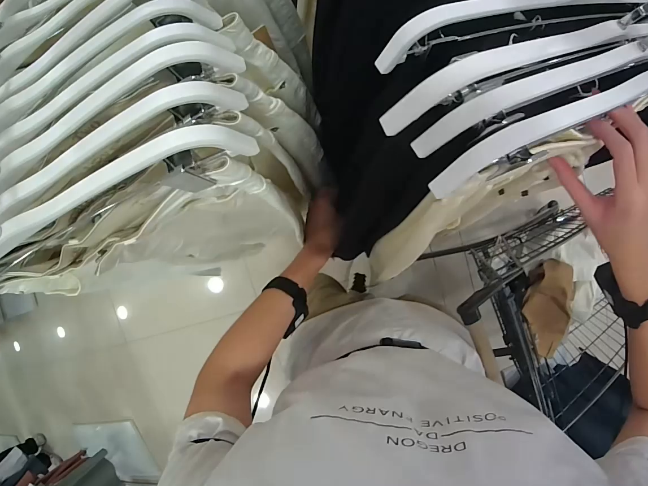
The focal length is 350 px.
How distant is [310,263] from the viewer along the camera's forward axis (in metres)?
0.549

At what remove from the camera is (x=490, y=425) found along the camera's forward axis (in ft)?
0.787

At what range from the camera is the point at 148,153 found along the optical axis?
169 mm

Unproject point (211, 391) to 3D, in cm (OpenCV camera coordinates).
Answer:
(-13.5, 17.6, 37.4)

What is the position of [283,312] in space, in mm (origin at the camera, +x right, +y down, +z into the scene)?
(-60, 102, 501)

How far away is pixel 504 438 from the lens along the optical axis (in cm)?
22.3

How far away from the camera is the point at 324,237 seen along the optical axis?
0.589 meters

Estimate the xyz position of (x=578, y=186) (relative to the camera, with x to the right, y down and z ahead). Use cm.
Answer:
(23.0, -5.4, 25.0)

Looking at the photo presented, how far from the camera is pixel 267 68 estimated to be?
0.933 feet

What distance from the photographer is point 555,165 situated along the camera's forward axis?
0.849 feet

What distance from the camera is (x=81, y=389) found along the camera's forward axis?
1.859 meters

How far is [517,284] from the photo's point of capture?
2.888 ft

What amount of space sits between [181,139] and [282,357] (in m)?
0.474
